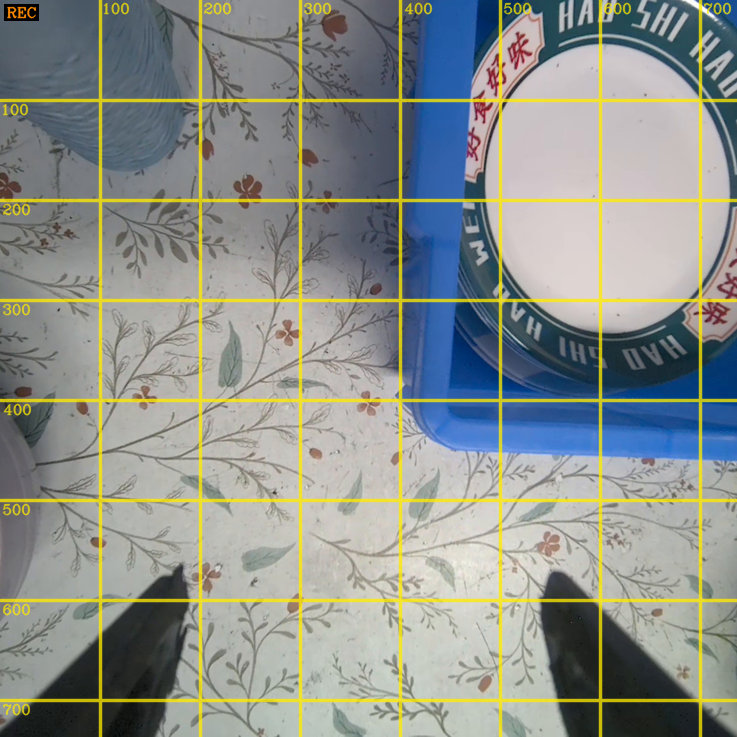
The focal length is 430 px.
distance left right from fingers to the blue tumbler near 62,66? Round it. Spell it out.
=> left by four inches
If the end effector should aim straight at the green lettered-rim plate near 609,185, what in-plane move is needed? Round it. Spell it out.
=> right by six inches, up by two inches
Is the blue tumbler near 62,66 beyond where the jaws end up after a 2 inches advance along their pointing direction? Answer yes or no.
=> yes
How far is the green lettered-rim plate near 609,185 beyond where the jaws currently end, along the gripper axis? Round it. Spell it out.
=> eight inches
